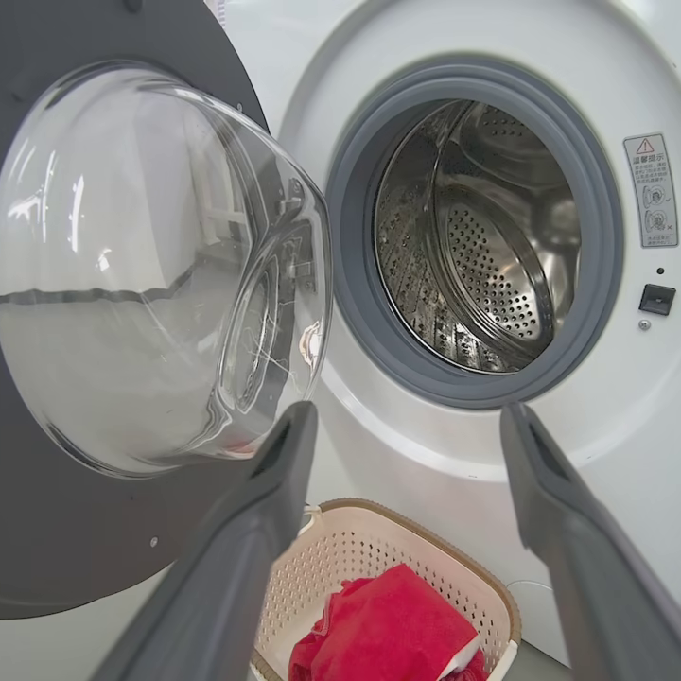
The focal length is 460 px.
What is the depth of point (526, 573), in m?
0.491
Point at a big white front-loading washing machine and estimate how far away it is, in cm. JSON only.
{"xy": [585, 162], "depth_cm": 34.7}
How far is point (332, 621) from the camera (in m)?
0.482
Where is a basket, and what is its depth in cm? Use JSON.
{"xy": [354, 540], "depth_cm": 59.3}
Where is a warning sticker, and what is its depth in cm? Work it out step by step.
Pixel: (644, 148)
Edge pixels: (643, 136), (663, 246)
Size in pixels = √((663 − 643)² + (246 − 136)²) = 112 px
Actual size ≈ 7.9 cm
Depth = focal length × actual size / size in pixels = 460 × 7.9 / 112 = 32.4 cm
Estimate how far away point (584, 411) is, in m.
0.416
